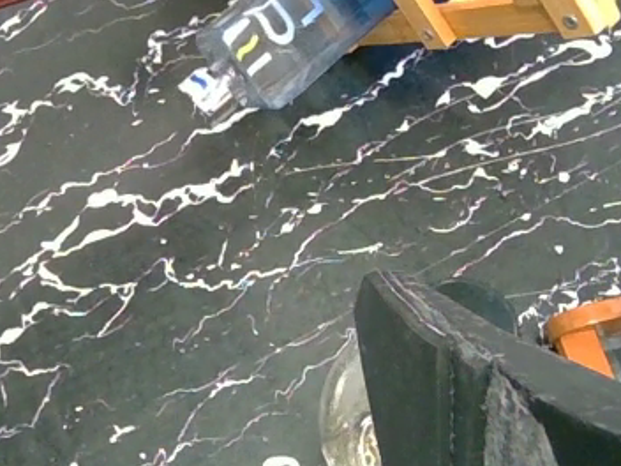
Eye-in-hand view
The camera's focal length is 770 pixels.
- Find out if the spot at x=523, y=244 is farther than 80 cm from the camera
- No.
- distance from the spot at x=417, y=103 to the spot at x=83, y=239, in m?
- 0.24 m.
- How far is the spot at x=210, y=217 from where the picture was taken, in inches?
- 20 in.
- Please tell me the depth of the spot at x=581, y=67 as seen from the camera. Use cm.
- 53 cm.
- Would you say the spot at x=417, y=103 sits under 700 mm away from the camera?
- Yes.
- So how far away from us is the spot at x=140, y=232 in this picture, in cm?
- 51 cm.
